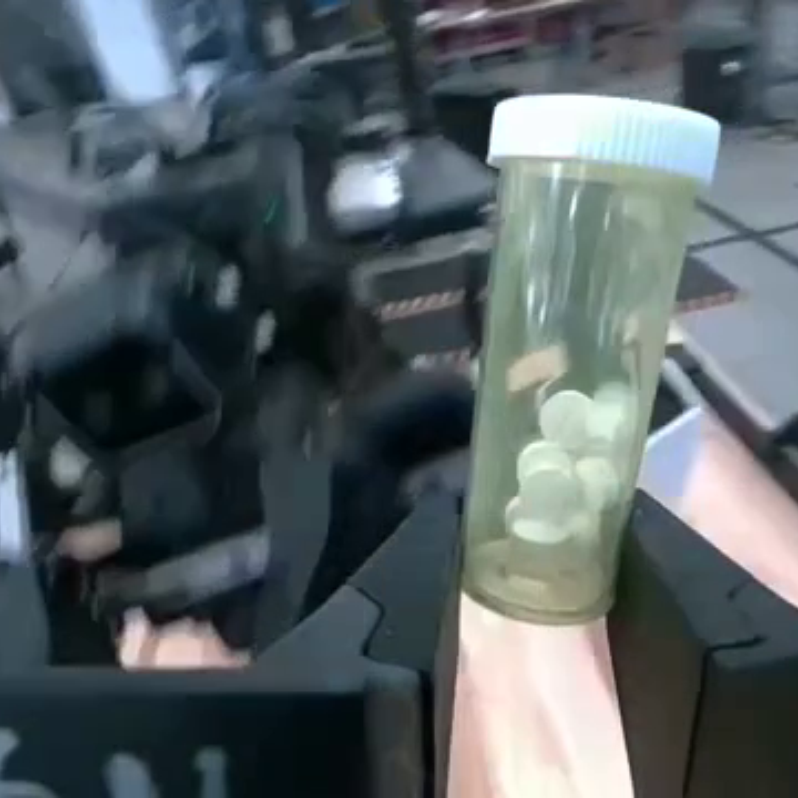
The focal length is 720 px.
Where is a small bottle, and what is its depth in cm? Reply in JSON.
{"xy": [604, 158], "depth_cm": 7.8}
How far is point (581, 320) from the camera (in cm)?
8.3
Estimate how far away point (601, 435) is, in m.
0.09
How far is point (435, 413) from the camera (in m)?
0.21
